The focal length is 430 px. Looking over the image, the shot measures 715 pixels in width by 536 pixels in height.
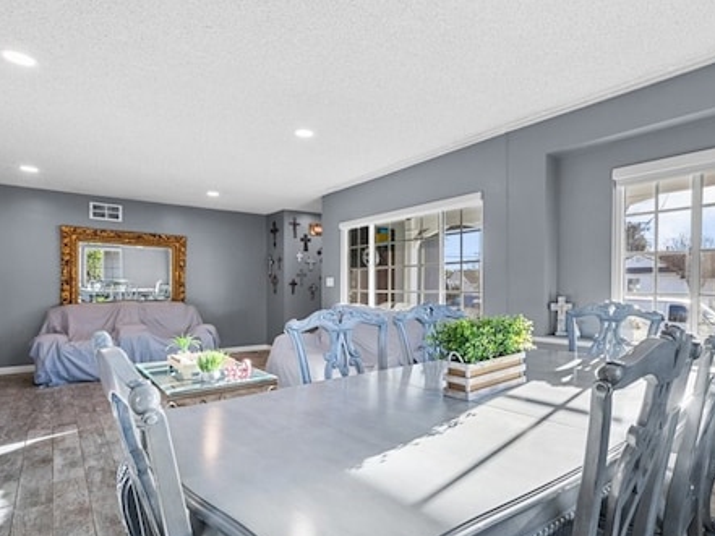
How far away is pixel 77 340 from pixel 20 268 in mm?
1351

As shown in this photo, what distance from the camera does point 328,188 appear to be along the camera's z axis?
19.9ft

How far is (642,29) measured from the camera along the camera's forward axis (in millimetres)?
2169

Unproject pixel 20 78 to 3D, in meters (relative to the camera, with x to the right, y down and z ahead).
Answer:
(-2.09, -1.18, 3.00)

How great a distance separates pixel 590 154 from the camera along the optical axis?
3.30 meters

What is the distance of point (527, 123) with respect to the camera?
11.5 feet

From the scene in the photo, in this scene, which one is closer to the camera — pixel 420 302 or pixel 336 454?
pixel 336 454

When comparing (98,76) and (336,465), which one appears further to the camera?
(98,76)

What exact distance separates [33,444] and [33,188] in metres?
4.32

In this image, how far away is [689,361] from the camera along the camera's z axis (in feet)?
3.06

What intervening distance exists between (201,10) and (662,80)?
275cm

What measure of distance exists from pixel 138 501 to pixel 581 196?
346 centimetres

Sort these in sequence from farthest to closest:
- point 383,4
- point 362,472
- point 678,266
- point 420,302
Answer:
point 420,302 → point 678,266 → point 383,4 → point 362,472

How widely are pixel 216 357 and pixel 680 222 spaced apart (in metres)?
3.59

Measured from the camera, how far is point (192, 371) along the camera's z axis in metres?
3.64

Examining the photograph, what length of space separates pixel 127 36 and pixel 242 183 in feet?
11.2

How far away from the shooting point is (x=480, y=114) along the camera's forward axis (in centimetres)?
337

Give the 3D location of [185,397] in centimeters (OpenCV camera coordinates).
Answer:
(-119, 92, 318)

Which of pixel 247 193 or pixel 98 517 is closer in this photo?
pixel 98 517

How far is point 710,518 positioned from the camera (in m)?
1.88

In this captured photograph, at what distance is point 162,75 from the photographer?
9.50ft

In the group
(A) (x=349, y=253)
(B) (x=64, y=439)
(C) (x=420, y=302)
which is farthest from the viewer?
(A) (x=349, y=253)

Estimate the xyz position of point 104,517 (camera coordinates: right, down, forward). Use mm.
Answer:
(-1300, 1306, 2374)
